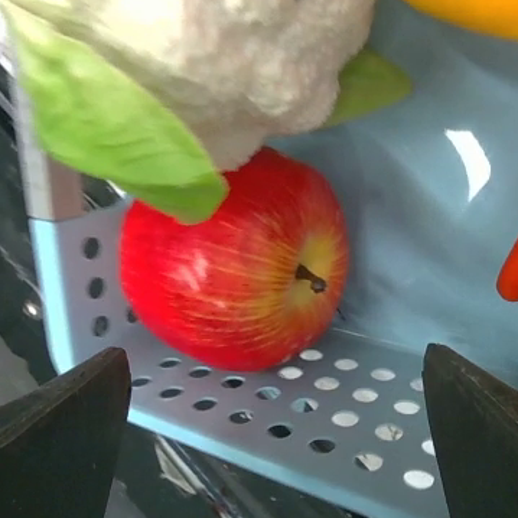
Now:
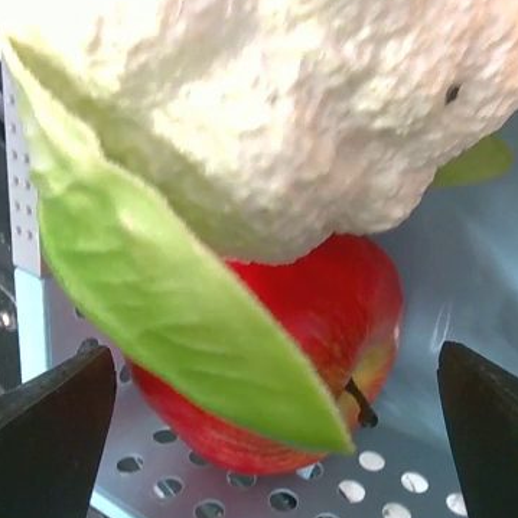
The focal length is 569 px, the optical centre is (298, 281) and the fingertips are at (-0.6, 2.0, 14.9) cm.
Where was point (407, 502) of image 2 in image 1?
[375, 387]
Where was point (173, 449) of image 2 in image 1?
[176, 370]
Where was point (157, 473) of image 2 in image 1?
[163, 386]
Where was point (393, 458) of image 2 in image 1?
[364, 361]
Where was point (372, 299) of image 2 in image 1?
[310, 200]
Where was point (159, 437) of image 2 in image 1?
[164, 365]
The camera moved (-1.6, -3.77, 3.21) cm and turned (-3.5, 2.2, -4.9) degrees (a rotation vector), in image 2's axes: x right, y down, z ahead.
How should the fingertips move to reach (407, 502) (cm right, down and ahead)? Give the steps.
Match in image 1: (375, 387)
Lens distortion: small
Corrected for the turn = (375, 387) rotated by (3.5, -2.2, 4.9) degrees = (345, 356)
Parallax in y = 356 - 502 = -146 px
Pixels from centre = 356 - 281 = 75 px
Depth = (focal length × move down - pixels from centre × move ahead) / parallax = (569 × (-3.77) - 75 × 3.21) / (-146) = (-2145.13 - 240.75) / (-146) = -2385.88 / (-146) = 16.3 cm
Right of the camera = (x - centre x) × depth / focal length = (407 - 298) × 16.3 / 569 = 3.1 cm
Down from the camera = (y - centre y) × depth / focal length = (502 - 281) × 16.3 / 569 = 6.3 cm
From the fingertips = (right, down, depth) - fingertips = (3.1, 6.3, 16.3) - (-0.6, 2.0, 14.9) = (3.7, 4.3, 1.4) cm
Is that point where the fingertips would close? no
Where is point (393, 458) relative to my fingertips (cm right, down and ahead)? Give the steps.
Match in image 1: (364, 361)
Lens distortion: small
Corrected for the turn = (364, 361) rotated by (3.5, -2.2, 4.9) degrees = (336, 330)
Parallax in y = 330 - 458 = -128 px
Pixels from centre = 330 - 281 = 49 px
Depth = (focal length × move down - pixels from centre × move ahead) / parallax = (569 × (-3.77) - 49 × 3.21) / (-128) = (-2145.13 - 157.29) / (-128) = -2302.42 / (-128) = 18.0 cm
Right of the camera = (x - centre x) × depth / focal length = (393 - 298) × 18.0 / 569 = 3.0 cm
Down from the camera = (y - centre y) × depth / focal length = (458 - 281) × 18.0 / 569 = 5.6 cm
From the fingertips = (right, down, depth) - fingertips = (3.0, 5.6, 18.0) - (-0.6, 2.0, 14.9) = (3.6, 3.6, 3.1) cm
Is that point where the fingertips would close? no
